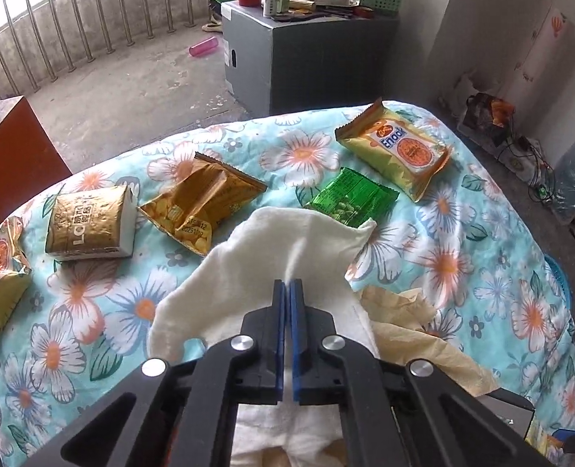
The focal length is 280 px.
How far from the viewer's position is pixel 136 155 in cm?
23.3

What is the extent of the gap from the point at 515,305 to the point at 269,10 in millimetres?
873

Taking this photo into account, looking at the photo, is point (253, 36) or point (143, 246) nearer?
point (143, 246)

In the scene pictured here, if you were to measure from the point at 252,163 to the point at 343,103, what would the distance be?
3.119ft

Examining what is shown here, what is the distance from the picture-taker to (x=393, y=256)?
198 millimetres

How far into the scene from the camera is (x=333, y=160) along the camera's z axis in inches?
9.73

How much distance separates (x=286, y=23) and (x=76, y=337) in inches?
32.36

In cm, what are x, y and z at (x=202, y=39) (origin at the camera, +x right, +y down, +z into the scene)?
(-52.1, -116.5, 135.7)

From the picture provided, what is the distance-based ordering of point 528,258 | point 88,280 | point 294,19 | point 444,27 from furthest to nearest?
point 444,27 > point 294,19 > point 528,258 > point 88,280

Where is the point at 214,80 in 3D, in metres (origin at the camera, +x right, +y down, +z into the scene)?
(-0.335, -0.697, 1.123)

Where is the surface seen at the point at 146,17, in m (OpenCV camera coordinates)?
(-0.939, -1.405, 1.269)

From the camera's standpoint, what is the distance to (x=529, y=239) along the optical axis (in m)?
0.222

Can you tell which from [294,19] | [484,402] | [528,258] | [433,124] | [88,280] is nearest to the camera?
[484,402]

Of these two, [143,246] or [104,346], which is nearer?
[104,346]

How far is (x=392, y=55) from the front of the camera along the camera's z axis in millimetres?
989

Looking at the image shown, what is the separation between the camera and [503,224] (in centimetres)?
22.2

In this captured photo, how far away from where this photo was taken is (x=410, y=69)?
0.985 metres

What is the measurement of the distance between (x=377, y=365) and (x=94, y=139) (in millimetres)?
1246

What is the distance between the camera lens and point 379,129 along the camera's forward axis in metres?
0.255

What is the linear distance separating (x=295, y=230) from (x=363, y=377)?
7.9 centimetres

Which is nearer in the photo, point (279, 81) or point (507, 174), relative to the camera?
point (279, 81)

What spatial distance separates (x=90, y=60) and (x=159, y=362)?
211.0 cm

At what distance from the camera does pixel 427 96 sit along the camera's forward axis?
1101 mm
